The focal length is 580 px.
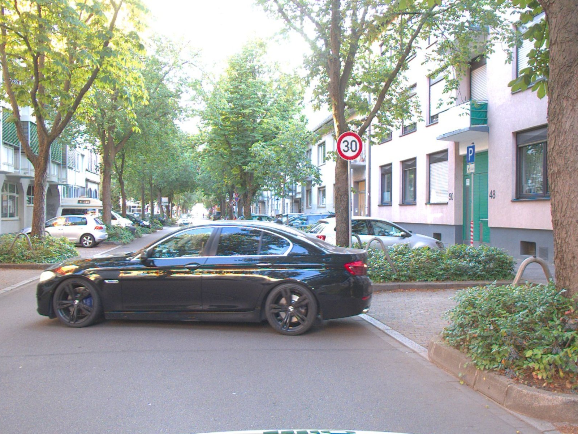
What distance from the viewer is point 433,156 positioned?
23.3m

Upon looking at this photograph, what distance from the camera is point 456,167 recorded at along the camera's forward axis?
21.2 meters

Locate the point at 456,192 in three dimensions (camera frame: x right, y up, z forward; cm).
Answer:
(605, 86, 2123)

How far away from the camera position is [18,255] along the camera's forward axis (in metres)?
16.7

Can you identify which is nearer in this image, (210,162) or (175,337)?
(175,337)

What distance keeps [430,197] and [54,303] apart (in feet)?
60.3

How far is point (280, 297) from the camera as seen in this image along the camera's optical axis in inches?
313

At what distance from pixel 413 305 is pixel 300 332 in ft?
10.3

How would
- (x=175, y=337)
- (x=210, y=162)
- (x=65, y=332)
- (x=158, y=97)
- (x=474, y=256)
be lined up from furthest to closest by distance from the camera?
(x=210, y=162) > (x=158, y=97) > (x=474, y=256) > (x=65, y=332) > (x=175, y=337)

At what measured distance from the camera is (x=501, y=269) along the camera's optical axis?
12.7m

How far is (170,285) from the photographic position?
7.74m

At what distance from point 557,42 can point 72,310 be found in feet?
21.7

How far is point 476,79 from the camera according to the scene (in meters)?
20.9

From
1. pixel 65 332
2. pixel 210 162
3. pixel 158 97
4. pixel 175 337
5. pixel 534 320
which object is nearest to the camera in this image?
pixel 534 320

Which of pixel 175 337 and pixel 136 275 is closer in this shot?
pixel 175 337

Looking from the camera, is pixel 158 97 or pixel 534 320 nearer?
pixel 534 320

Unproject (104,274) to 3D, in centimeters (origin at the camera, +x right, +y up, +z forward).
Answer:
(-251, -75, 792)

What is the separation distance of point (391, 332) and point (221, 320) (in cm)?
228

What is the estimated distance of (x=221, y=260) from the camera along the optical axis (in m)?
7.80

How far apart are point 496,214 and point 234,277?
12.9 m

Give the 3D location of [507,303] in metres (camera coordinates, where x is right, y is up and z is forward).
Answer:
(2.08, -0.79, 5.62)

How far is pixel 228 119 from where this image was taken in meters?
38.0

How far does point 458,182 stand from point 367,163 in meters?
11.3
